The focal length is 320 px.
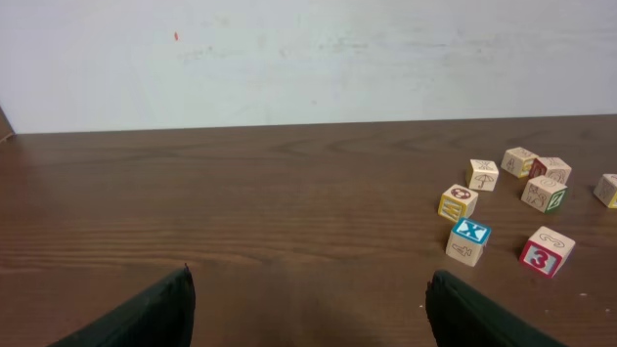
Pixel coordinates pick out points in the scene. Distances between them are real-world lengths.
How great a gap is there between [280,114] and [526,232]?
427 mm

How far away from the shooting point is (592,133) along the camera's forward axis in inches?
21.47

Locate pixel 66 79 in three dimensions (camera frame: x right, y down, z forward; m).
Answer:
(-0.429, -0.167, 0.563)

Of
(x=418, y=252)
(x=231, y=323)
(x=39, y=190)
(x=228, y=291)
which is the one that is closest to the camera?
(x=231, y=323)

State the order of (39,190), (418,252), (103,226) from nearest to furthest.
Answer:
(418,252), (103,226), (39,190)

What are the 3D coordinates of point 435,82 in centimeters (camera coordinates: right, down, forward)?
(23.0, -16.5, 57.0)

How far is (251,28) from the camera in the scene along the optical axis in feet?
1.713

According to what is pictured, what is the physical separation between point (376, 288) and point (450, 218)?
0.135 metres

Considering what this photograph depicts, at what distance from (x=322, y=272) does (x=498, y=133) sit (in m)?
0.436

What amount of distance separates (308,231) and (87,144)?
46.4 cm

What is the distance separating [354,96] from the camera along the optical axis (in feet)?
1.909

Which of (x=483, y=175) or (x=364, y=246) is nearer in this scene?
(x=364, y=246)

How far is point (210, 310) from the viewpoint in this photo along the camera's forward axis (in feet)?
0.901

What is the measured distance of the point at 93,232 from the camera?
0.365 meters

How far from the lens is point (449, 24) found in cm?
52.1

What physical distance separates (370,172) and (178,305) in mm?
393

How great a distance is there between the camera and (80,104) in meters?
0.586

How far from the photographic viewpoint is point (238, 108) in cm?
59.2

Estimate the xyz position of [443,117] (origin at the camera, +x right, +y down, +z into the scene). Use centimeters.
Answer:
(25.9, -10.7, 60.6)

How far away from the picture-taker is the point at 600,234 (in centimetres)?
33.8

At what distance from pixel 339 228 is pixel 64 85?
0.563m

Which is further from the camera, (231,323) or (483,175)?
(483,175)

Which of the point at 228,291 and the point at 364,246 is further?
the point at 364,246
